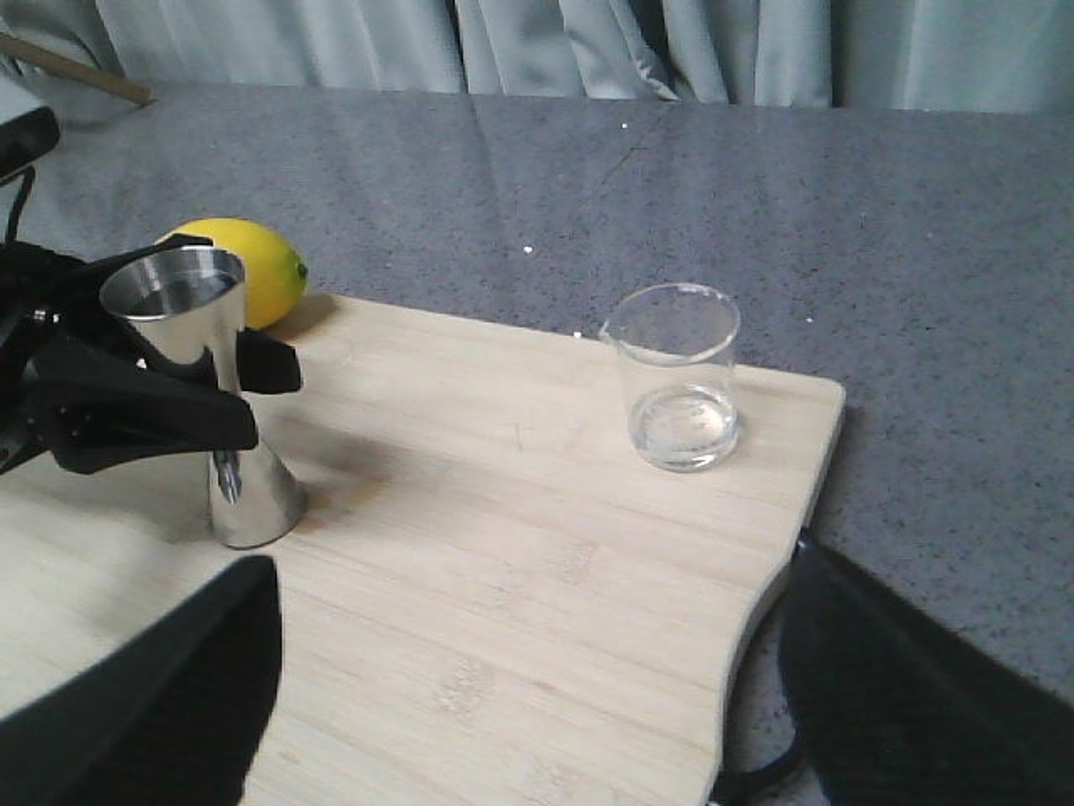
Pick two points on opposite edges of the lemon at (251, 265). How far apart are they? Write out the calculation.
Physical span ≈ 6.2 cm
Opposite edges: (208, 219), (291, 309)
Apparent span = √((291 - 208)² + (309 - 219)²) = 122 px
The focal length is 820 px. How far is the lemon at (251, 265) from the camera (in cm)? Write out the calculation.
Depth = focal length · physical span / apparent span = 820 · 6.2 / 122 = 41.7 cm
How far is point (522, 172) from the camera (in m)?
0.611
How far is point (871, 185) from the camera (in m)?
0.514
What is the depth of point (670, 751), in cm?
24.6
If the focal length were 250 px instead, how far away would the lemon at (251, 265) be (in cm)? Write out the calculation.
Depth = focal length · physical span / apparent span = 250 · 6.2 / 122 = 12.7 cm
